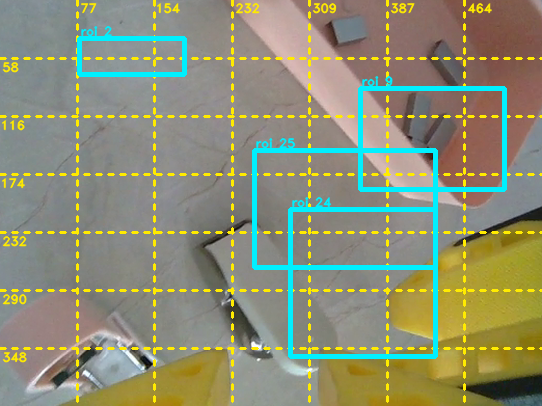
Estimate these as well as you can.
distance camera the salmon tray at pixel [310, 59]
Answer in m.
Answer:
0.181m
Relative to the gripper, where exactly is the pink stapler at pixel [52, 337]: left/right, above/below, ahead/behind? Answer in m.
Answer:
0.053m left, 0.004m up, 0.006m forward
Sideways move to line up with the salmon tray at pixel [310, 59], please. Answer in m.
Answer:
0.017m right
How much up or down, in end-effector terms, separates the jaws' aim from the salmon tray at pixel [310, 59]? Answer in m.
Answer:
0.056m up
